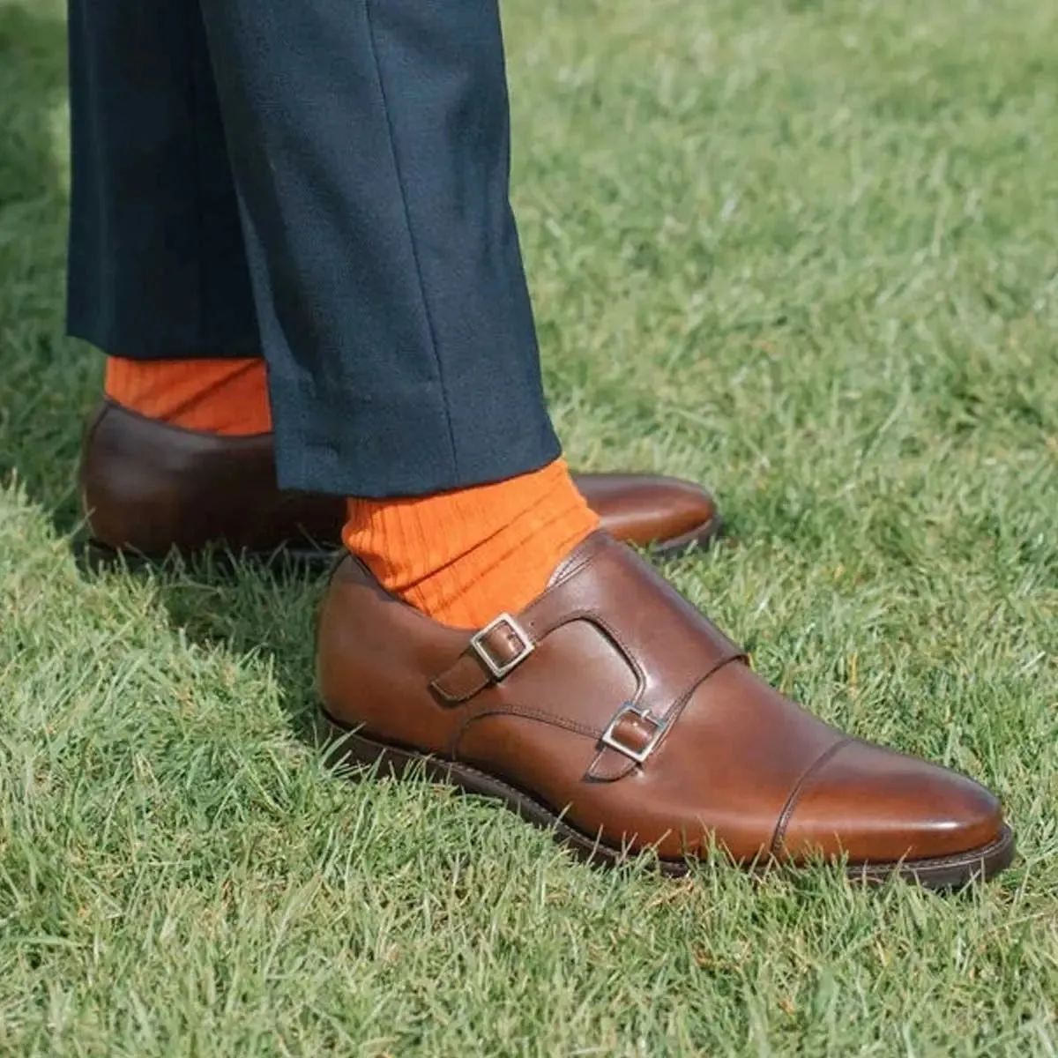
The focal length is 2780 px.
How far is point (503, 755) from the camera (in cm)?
111.7
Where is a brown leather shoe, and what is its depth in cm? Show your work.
Position in the image: (635, 729)
Edge pixels: (323, 634), (1010, 845)
Size in pixels = √((1010 − 323)² + (845 − 634)²) = 719 px
Actual size ≈ 28.4 cm
Depth = focal length × actual size ÷ size in pixels = 2780 × 28.4 ÷ 719 = 109.8 cm
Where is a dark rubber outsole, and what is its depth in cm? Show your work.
Position in the image: (617, 856)
Edge pixels: (326, 761), (998, 872)
Size in pixels = √((998 − 326)² + (872 − 761)²) = 681 px
Actual size ≈ 27.2 cm
Depth = focal length × actual size ÷ size in pixels = 2780 × 27.2 ÷ 681 = 111.0 cm
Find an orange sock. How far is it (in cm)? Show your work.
Position in the image: (471, 544)
Edge pixels: (363, 561), (598, 523)
Size in pixels = √((598 − 363)² + (561 − 523)²) = 238 px
Actual size ≈ 9.5 cm
Depth = focal length × actual size ÷ size in pixels = 2780 × 9.5 ÷ 238 = 111.0 cm
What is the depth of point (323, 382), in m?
1.081
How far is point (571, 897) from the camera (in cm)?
106.7
